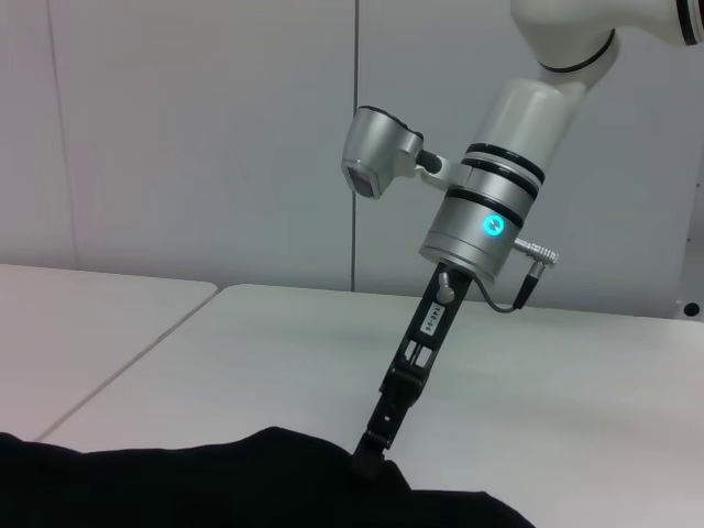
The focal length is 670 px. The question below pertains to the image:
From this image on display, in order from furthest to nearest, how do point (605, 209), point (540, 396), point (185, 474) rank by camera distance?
point (605, 209), point (540, 396), point (185, 474)

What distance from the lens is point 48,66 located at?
83.1 centimetres

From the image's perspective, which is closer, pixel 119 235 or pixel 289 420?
pixel 289 420

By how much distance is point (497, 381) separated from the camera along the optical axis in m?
0.611

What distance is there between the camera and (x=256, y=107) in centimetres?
80.6

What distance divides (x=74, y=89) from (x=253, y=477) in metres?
0.594

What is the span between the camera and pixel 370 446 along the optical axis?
43.0cm

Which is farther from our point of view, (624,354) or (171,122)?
(171,122)

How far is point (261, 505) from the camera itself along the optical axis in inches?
16.73

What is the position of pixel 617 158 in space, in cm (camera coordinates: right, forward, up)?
(30.5, 75.5, 12.2)

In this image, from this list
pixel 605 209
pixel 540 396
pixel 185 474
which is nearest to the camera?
pixel 185 474

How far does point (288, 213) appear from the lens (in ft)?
2.760

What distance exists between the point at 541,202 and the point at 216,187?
397 mm

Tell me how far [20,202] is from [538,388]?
69.5cm

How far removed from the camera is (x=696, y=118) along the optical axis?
2.394 ft

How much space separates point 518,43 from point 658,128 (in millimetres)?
178

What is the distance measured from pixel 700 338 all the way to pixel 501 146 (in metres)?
0.421

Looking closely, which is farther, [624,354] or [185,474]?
[624,354]

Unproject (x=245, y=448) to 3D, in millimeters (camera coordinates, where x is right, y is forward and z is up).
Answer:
(-71, 488, -131)

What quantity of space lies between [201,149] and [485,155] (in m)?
0.487

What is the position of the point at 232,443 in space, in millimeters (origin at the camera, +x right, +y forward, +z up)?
(-82, 497, -130)

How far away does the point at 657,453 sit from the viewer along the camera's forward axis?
1.649 feet

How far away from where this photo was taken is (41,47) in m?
0.826
